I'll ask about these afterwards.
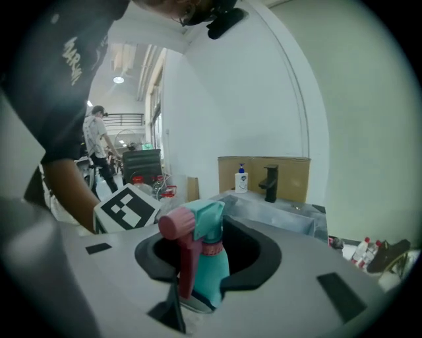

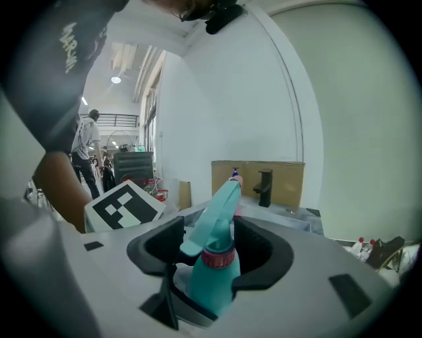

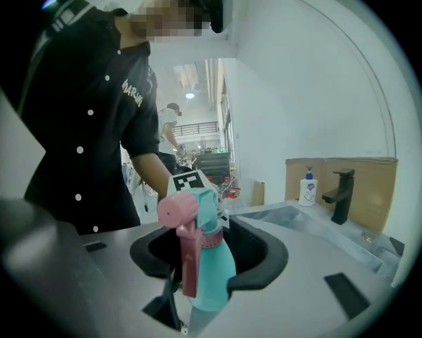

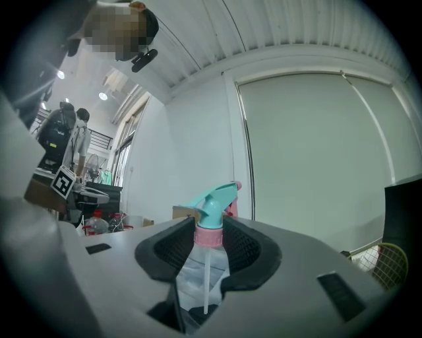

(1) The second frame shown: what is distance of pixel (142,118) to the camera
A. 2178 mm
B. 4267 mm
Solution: B
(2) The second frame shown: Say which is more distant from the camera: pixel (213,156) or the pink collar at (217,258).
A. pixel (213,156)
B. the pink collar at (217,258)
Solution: A
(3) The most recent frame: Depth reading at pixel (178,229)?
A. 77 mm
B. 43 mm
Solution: A
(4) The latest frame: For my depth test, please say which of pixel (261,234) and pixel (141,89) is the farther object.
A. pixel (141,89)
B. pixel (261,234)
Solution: A
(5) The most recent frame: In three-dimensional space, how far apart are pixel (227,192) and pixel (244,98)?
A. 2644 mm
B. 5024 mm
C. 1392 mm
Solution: C
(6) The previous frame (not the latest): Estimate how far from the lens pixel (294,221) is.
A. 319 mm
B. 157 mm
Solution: A
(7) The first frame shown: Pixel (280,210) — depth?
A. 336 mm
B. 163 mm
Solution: A
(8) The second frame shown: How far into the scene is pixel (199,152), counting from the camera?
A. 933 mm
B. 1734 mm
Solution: A
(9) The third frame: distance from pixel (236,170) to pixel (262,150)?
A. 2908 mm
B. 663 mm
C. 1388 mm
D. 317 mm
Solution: C
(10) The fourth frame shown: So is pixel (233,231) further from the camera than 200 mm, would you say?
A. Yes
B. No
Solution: B
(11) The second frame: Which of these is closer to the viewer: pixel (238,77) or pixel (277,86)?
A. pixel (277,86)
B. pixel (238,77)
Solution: A
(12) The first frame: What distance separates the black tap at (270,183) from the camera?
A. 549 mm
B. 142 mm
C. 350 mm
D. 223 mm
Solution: C
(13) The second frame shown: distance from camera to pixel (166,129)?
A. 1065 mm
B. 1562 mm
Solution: B
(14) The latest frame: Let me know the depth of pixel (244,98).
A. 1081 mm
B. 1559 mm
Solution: A
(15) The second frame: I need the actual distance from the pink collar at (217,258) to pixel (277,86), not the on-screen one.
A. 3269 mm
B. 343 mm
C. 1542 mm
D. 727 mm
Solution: D
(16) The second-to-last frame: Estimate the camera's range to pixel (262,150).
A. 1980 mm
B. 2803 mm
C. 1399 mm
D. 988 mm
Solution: D
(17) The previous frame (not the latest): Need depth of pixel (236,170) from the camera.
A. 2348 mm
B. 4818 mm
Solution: A
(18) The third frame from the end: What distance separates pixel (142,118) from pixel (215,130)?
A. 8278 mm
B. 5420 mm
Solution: B
